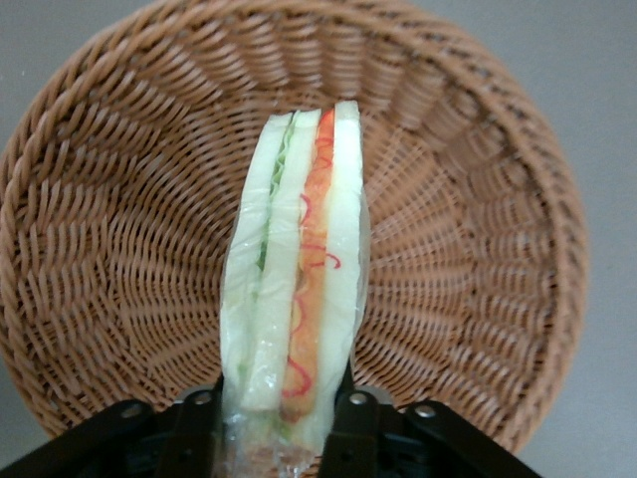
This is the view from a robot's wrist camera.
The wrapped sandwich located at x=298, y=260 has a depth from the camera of 140 mm.
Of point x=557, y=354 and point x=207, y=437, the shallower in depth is point x=207, y=437.
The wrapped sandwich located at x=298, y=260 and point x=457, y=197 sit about 120 mm from each other.
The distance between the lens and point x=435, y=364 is 239 mm.
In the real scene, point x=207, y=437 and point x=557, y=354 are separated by 176 mm, point to point.
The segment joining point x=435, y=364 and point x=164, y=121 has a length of 211 mm.
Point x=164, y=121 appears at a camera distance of 204 mm.
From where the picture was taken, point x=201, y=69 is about 184 mm away.
